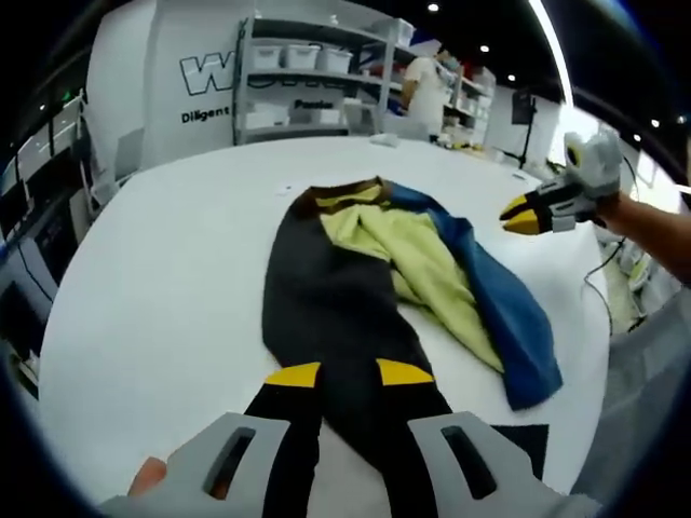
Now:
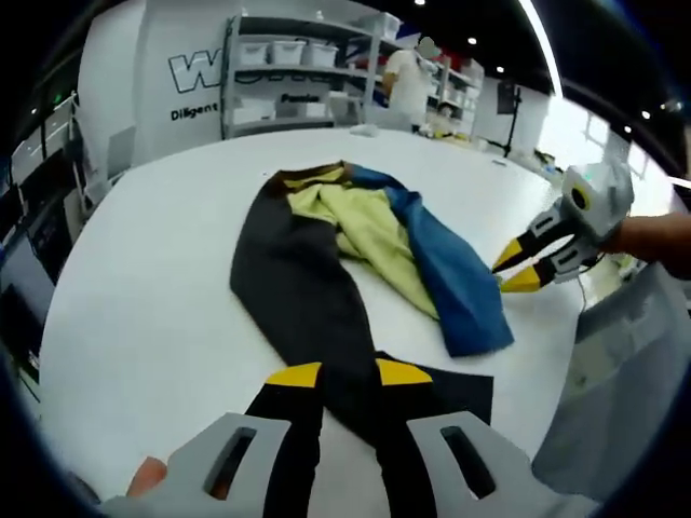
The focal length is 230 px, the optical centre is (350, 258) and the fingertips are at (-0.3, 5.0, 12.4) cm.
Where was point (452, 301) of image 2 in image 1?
[519, 355]
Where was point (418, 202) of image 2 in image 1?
[471, 234]
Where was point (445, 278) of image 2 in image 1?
[511, 329]
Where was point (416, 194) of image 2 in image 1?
[465, 222]
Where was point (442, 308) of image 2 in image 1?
[506, 360]
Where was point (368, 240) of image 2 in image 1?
[427, 281]
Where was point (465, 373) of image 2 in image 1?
[525, 425]
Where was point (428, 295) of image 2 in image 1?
[492, 347]
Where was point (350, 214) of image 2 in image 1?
[399, 245]
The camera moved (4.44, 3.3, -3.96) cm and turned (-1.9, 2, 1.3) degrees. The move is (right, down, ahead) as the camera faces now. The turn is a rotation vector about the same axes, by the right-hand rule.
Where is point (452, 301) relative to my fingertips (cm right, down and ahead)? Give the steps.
Same point in image 1: (519, 355)
Lens distortion: too large to triangulate
Depth ≈ 18.5 cm
Right of the camera ≈ 9.0 cm
Down from the camera ≈ 3.8 cm
From the fingertips = (right, down, depth) - fingertips = (9.0, 3.8, 18.5) - (-0.3, 5.0, 12.4) = (9.3, -1.2, 6.1) cm
Between the fingers? no
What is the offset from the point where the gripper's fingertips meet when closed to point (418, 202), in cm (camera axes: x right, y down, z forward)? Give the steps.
Same point in image 1: (471, 234)
Lens distortion: too large to triangulate
Depth ≈ 29.5 cm
Right of the camera ≈ 9.2 cm
Down from the camera ≈ -7.6 cm
From the fingertips = (right, down, depth) - fingertips = (9.2, -7.6, 29.5) - (-0.3, 5.0, 12.4) = (9.5, -12.6, 17.1) cm
Between the fingers? no
